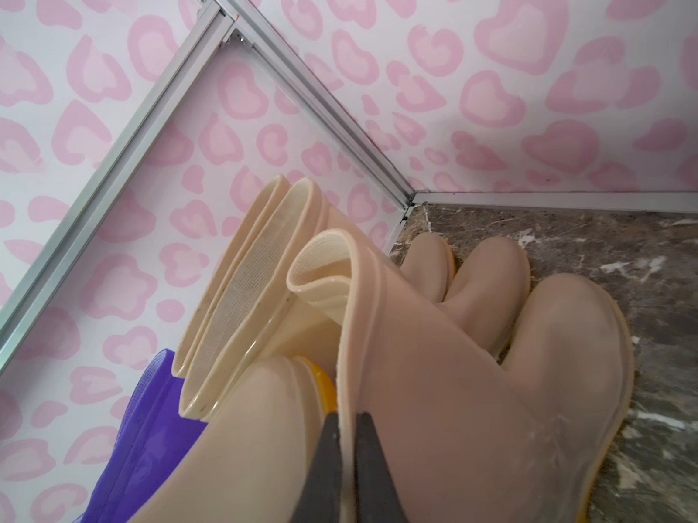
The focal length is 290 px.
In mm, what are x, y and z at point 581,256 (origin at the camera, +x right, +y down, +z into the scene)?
(245, -5, 313)

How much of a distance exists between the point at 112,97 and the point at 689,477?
2.074ft

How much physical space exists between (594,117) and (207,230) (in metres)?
0.479

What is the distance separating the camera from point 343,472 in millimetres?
73

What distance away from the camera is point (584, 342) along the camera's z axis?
9.64 inches

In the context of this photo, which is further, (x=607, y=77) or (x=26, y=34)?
(x=26, y=34)

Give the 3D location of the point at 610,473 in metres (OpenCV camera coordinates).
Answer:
(0.199, 0.151, 0.226)

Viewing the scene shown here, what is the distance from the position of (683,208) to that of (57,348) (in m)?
0.707

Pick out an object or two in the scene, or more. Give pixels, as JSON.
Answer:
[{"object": "beige boot", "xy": [450, 385]}]

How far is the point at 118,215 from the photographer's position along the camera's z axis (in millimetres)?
378

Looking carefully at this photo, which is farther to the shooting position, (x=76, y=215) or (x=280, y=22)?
(x=280, y=22)

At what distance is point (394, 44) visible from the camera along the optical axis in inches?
12.86

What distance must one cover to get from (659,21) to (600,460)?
0.294 meters

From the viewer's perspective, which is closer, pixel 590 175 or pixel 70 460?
pixel 590 175

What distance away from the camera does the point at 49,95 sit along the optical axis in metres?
0.327

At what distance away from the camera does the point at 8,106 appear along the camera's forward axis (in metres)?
0.312

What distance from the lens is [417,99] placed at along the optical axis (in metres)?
0.378

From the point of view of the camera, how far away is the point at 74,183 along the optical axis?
0.351 m
